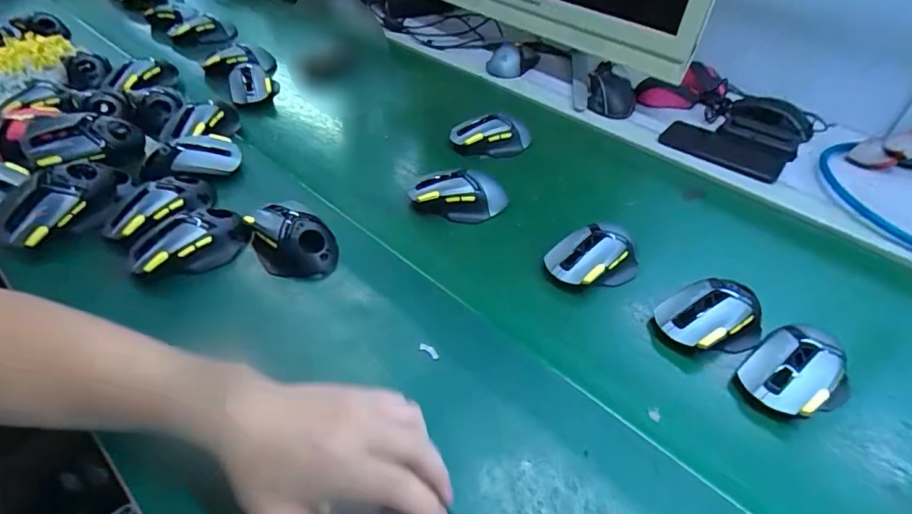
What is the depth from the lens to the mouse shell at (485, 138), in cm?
69.2
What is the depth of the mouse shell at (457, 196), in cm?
59.5
